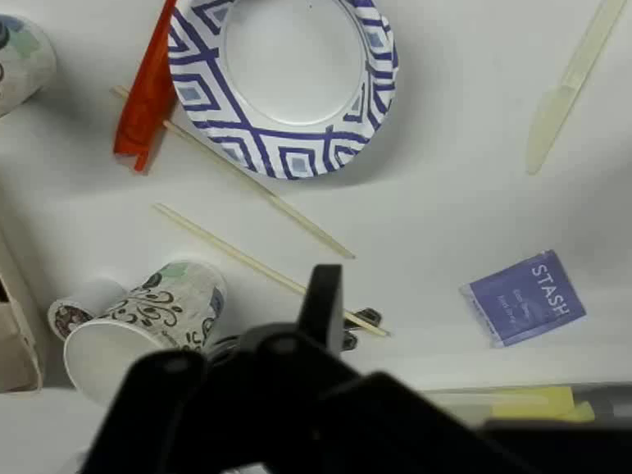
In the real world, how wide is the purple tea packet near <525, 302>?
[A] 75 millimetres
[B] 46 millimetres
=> [A] 75 millimetres
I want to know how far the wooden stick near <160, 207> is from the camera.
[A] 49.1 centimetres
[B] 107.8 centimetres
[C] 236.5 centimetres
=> [A] 49.1 centimetres
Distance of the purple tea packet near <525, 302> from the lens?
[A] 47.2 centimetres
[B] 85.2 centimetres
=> [A] 47.2 centimetres
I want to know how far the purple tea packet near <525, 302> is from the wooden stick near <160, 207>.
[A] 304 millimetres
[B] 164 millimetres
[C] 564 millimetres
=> [A] 304 millimetres
